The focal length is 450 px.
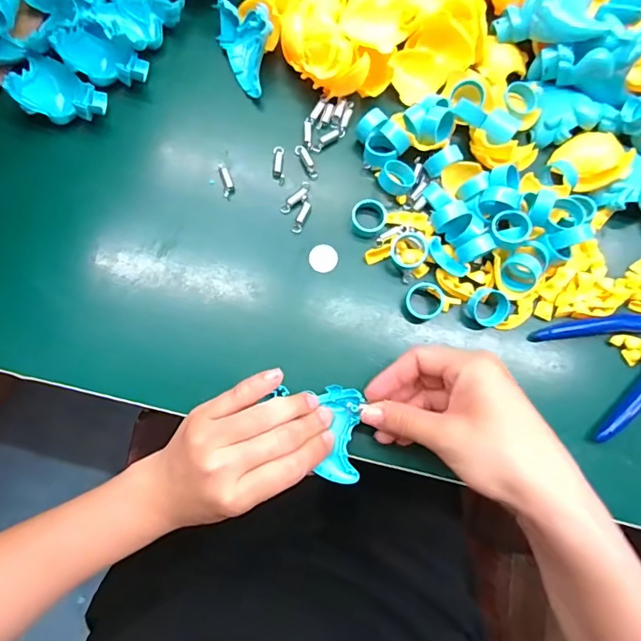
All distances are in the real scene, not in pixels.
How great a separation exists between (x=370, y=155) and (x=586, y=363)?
21.4 centimetres

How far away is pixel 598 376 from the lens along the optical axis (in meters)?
0.329

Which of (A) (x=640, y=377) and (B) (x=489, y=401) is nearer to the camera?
(B) (x=489, y=401)

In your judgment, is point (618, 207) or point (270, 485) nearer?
point (270, 485)

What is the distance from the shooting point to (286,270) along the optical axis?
0.328 meters

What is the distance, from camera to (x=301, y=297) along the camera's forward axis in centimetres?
32.7

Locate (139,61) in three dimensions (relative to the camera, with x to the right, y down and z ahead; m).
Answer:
(-0.142, -0.202, 0.343)

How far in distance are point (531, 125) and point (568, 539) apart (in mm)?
280

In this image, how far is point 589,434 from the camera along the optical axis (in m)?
0.321

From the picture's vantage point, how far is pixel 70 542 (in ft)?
0.989

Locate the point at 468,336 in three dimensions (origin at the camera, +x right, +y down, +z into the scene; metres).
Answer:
(0.104, 0.011, 0.329)

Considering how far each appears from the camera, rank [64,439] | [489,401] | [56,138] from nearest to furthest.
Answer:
[489,401] < [56,138] < [64,439]

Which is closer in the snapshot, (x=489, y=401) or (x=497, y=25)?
(x=489, y=401)

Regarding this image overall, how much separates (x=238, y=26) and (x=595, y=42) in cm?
26.2

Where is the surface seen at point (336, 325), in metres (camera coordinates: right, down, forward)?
(0.010, 0.004, 0.326)

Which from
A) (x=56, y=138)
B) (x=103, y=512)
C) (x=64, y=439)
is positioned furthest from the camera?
(x=64, y=439)

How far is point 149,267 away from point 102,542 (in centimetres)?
19.2

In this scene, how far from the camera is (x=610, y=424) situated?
31.3 cm

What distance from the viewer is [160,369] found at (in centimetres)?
32.5

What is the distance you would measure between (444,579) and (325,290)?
27.2 cm

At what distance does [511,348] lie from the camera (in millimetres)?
329

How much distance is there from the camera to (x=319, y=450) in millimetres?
286

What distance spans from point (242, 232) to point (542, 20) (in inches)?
10.48
